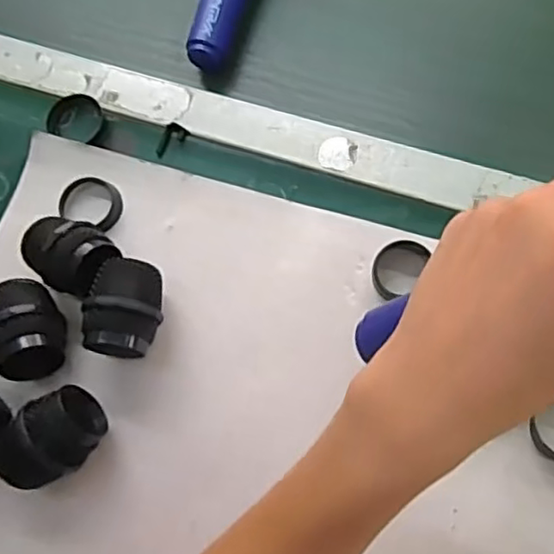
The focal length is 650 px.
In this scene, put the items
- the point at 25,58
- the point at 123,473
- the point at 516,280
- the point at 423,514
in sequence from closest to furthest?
the point at 516,280 < the point at 423,514 < the point at 123,473 < the point at 25,58

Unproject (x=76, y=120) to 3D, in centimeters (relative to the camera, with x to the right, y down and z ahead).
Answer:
(-14.9, -12.0, 52.7)

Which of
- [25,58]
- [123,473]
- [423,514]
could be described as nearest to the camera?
[423,514]

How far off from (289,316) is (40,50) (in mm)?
317

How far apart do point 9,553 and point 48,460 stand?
0.075 m

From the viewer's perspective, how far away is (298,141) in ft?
1.603

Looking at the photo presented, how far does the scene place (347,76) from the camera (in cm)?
58.2

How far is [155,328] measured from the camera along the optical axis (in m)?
0.437

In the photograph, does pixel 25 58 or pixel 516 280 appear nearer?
pixel 516 280

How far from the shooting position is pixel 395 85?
59.0 centimetres

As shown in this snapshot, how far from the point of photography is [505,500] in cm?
37.6

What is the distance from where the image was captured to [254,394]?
0.427 metres

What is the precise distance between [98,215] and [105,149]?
0.053 m

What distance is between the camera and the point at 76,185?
0.497 metres

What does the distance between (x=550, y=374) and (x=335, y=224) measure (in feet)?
0.893

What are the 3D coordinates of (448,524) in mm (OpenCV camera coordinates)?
(105, 150, 380)

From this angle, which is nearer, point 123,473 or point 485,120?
point 123,473

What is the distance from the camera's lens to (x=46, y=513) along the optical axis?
0.431 metres

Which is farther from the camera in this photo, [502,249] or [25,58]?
[25,58]

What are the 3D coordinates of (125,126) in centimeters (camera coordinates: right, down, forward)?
(-11.2, -11.5, 51.8)

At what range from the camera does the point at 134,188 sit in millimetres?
495

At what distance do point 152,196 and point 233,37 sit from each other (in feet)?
0.489

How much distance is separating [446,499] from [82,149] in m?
0.358
